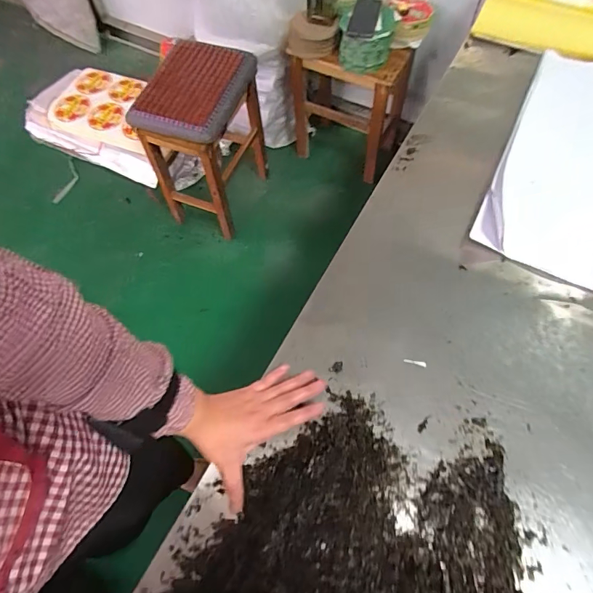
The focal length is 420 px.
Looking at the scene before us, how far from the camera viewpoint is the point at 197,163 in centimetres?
152.4

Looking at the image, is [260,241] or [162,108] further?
[260,241]

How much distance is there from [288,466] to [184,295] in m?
0.993

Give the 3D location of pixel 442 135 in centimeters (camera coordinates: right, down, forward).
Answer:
(27.3, -30.2, 78.9)

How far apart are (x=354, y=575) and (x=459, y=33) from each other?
4.530 feet

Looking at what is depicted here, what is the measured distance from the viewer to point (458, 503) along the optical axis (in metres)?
0.508

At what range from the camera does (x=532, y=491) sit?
516 millimetres

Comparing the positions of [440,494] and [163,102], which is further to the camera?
[163,102]

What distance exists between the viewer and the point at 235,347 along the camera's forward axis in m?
1.318

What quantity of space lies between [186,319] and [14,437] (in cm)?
97.2

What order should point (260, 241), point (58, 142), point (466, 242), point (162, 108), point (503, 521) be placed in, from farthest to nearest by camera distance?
point (58, 142) → point (260, 241) → point (162, 108) → point (466, 242) → point (503, 521)

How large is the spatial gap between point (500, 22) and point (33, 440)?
1.160m

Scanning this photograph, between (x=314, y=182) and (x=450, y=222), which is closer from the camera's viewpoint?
(x=450, y=222)

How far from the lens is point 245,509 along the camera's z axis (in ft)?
1.657

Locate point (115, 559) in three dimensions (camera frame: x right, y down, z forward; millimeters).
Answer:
(-396, 576, 923)

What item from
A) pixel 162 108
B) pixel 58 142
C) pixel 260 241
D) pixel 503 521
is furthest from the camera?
pixel 58 142

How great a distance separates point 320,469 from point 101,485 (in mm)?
296

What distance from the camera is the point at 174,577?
493 mm

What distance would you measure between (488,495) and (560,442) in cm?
12.3

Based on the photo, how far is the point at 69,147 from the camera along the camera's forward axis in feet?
5.148

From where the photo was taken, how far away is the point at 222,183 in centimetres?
130.9

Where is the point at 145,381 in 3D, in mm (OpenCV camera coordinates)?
(-155, 87, 432)

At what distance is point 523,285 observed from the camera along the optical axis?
64.9 cm
